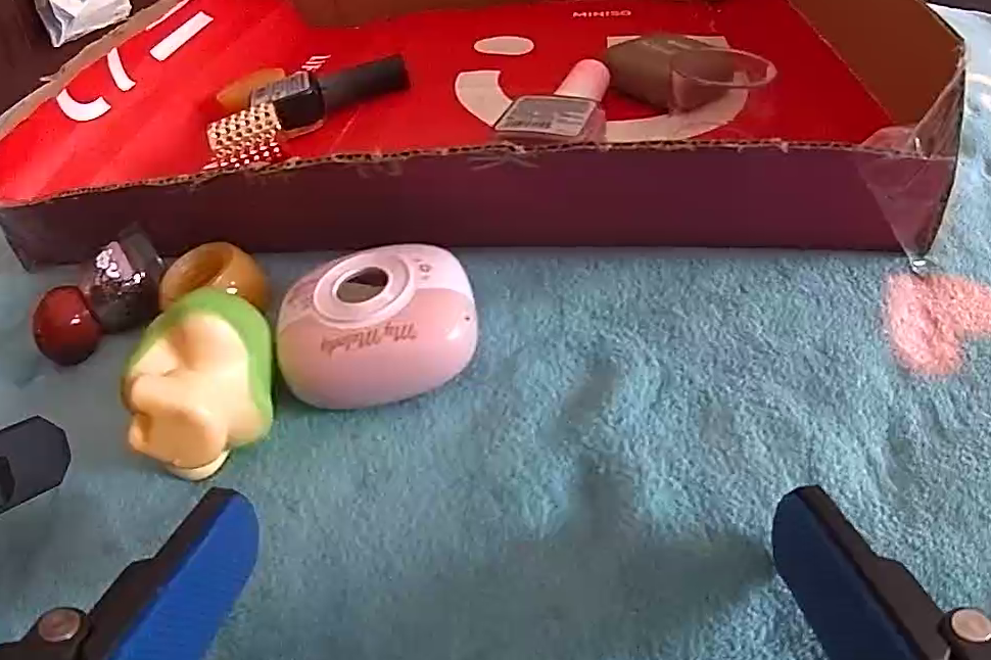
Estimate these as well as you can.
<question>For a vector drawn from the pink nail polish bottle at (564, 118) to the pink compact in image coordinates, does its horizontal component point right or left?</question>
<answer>Left.</answer>
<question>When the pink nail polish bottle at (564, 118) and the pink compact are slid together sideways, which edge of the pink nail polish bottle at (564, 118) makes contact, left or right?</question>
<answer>Left.</answer>
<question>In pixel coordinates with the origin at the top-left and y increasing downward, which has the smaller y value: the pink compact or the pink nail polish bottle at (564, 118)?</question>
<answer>The pink nail polish bottle.</answer>
